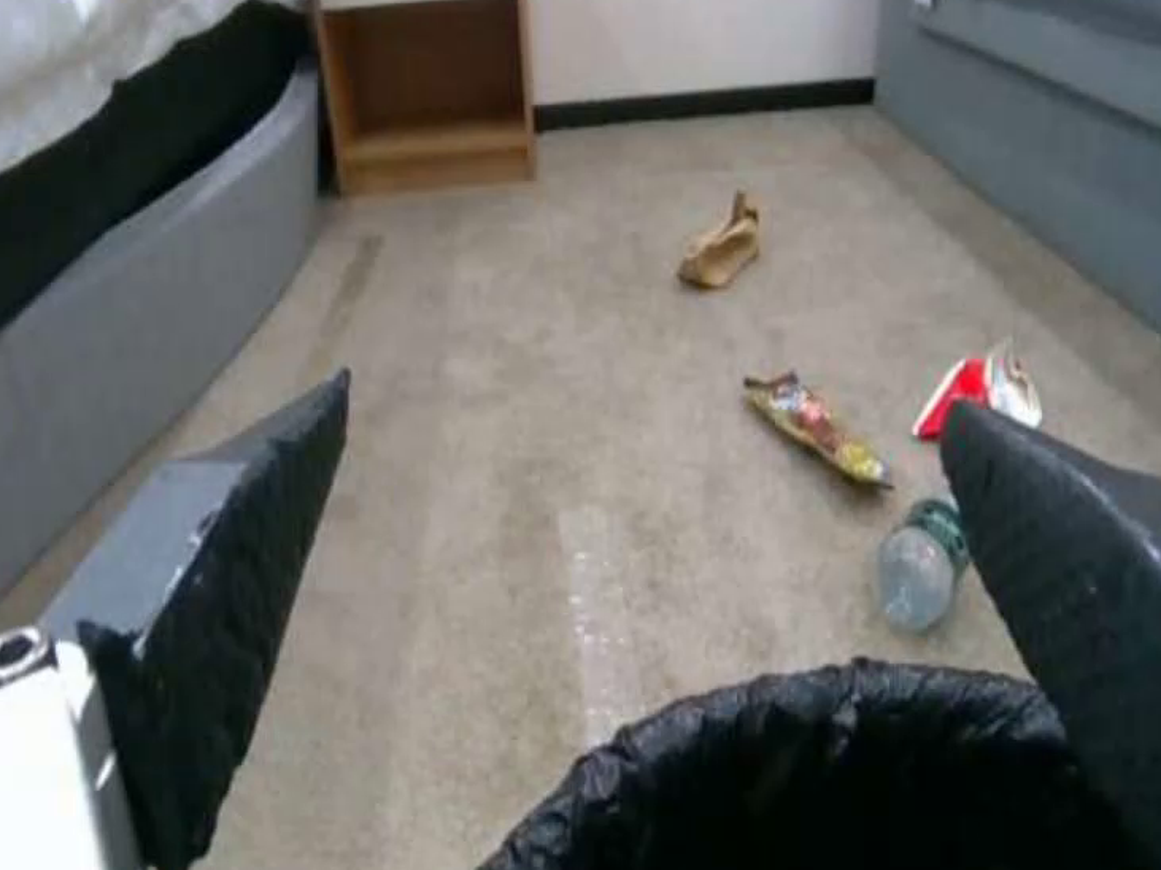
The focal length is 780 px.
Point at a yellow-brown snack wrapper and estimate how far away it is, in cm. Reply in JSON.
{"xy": [817, 431], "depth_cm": 85.0}
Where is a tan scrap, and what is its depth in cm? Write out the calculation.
Pixel: (723, 243)
Opposite edges: (694, 287), (758, 210)
Apparent span = sqrt((758 - 694)^2 + (287 - 210)^2) = 100 px
True span: about 16.1 cm
Depth = focal length * true span / apparent span = 780 * 16.1 / 100 = 125.6 cm
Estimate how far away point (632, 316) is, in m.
1.102
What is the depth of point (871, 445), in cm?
84.1
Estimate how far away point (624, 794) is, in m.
0.215
